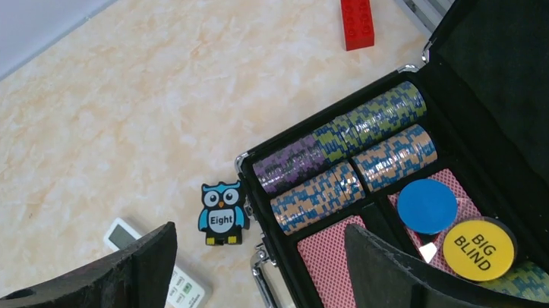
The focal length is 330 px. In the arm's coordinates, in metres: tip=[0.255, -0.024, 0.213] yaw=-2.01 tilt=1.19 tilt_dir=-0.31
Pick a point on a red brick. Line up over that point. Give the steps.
Red brick: at (357, 23)
Spot straight below the gripper: (317, 257)
Gap right in the picture ≈ 0.057 m
Gap up in the picture ≈ 0.259 m
Picture right, in the arm's axes = (cos(yaw), sin(yaw)) = (cos(-2.01), sin(-2.01)) = (-0.425, -0.905)
Picture up, in the arm's axes = (-sin(yaw), cos(yaw)) = (0.905, -0.425)
Move = gap right · picture right + gap up · picture up = 0.057 · (-0.425, -0.905) + 0.259 · (0.905, -0.425) = (0.210, -0.162) m
Goal = tip + move = (0.255, -0.024) + (0.210, -0.162) = (0.465, -0.186) m
Distance to move = √(0.210² + (-0.162)²) = 0.265 m
Lined up already (within 0.02 m)? 0.265 ≥ 0.02, so no
